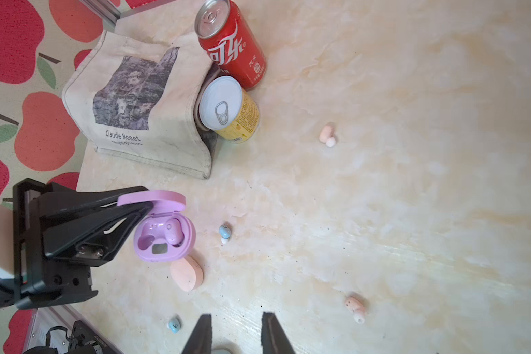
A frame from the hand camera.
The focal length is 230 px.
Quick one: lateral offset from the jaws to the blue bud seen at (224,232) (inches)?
0.7 left
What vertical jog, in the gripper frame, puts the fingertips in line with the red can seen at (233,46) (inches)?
4.7 up
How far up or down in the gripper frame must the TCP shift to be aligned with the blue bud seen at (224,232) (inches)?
4.6 down
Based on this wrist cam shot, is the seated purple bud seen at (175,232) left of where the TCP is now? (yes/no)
Yes
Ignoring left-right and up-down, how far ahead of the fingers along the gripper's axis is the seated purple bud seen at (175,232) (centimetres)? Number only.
9.5
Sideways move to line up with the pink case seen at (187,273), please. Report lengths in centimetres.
7.8 left
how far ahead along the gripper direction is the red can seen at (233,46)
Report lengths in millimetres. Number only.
288
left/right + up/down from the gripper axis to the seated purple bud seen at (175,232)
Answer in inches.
2.0 left, then 0.8 down
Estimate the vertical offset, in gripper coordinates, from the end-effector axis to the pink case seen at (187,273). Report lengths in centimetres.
17.9 down
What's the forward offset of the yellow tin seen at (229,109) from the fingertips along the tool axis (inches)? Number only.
11.1
